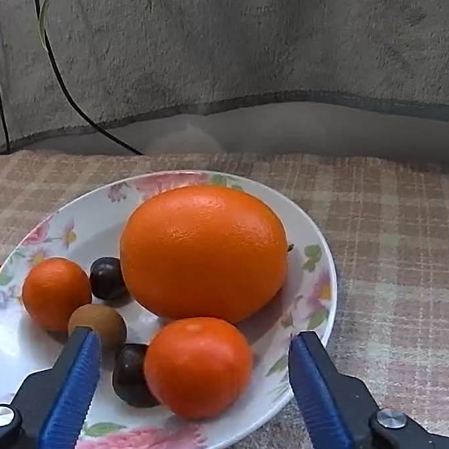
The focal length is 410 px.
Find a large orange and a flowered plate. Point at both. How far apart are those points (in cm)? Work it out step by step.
Large orange: at (201, 248), depth: about 16.1 cm
Flowered plate: at (120, 436), depth: about 14.5 cm
Gap across the image: about 8.0 cm
Depth gap = 16.1 - 14.5 = 1.6 cm
Total distance = sqrt(gap across the image^2 + depth gap^2) = sqrt(8.0^2 + 1.6^2) = 8.2 cm
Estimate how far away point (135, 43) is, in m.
0.299
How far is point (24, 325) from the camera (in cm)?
20.1
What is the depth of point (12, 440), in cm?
6.9
